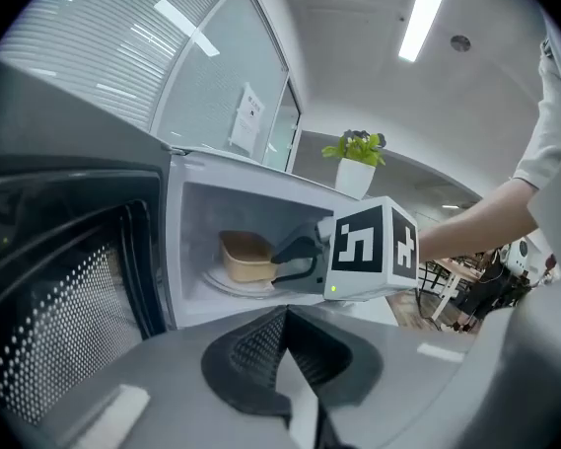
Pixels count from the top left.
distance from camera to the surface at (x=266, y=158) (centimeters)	160
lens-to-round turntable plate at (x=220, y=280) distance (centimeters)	26
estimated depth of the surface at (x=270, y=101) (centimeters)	123
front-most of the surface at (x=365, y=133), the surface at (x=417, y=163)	surface at (x=365, y=133)
